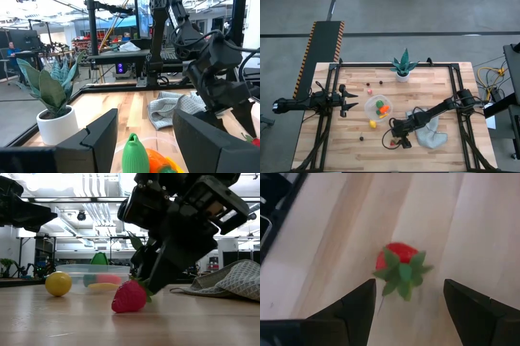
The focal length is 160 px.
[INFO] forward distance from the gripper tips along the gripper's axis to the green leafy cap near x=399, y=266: 0.5 inches.
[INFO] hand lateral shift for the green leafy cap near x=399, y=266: Left 0.4 inches.
